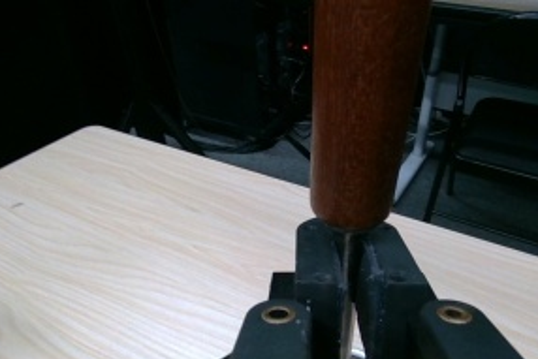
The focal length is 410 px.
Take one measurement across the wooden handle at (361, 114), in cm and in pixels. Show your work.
Real size ≈ 1.8 cm
Edges: (312, 113), (408, 116)
Size in the image = √((408 - 312)² + (116 - 113)²) = 96 px
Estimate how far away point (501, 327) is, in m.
0.40
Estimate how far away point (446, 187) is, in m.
1.60
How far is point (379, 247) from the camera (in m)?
0.09
